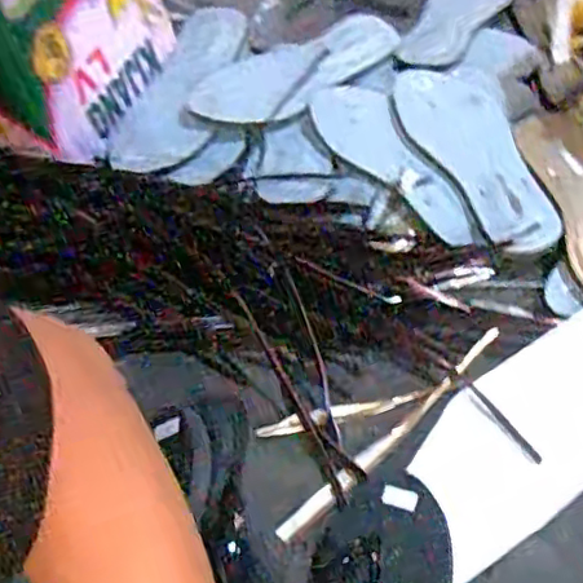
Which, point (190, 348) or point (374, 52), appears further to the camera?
point (374, 52)

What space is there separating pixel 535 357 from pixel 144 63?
515 mm

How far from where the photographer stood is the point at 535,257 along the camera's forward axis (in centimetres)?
64.5

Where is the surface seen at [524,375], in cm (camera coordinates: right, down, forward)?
(18.9, 6.7, 57.8)

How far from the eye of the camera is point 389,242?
2.284 ft

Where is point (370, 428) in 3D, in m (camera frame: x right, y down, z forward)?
(0.062, 0.108, 0.578)

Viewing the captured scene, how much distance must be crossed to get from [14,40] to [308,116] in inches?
10.27

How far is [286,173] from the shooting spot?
0.752 metres

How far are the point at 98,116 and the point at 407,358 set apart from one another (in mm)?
389

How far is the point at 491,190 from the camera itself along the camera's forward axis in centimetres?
68.8

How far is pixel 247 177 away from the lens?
75.6 centimetres

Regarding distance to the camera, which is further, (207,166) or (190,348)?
(207,166)

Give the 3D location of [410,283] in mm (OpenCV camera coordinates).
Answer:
(109, -7, 675)

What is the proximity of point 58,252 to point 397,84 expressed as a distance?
0.374 meters

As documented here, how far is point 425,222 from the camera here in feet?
2.280

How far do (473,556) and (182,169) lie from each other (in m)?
0.480

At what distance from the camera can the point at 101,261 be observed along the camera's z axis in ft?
2.104

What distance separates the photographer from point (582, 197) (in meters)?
0.668

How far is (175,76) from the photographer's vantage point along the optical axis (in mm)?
831

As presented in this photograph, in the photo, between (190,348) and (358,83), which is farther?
(358,83)

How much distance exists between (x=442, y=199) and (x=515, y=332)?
14.8 centimetres
